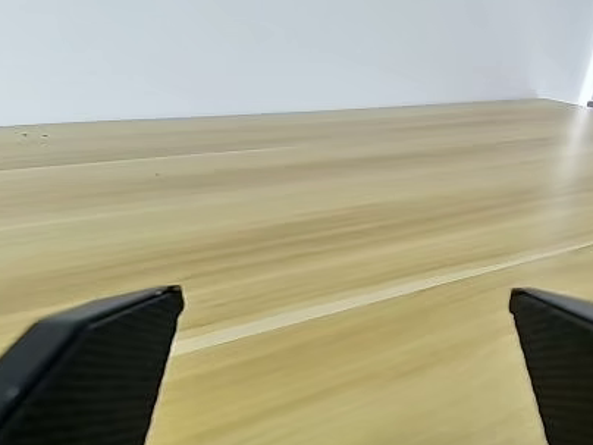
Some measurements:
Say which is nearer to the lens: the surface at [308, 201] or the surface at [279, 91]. Pretty sure it's the surface at [308, 201].
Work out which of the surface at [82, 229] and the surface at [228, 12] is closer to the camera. The surface at [82, 229] is nearer.
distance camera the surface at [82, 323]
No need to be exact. Around 69 mm.
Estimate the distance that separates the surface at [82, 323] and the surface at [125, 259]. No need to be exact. Close to 247 mm.
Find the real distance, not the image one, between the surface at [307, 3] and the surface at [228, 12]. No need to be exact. About 105 mm, straight-line.
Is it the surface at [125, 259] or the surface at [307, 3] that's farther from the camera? The surface at [307, 3], by depth.
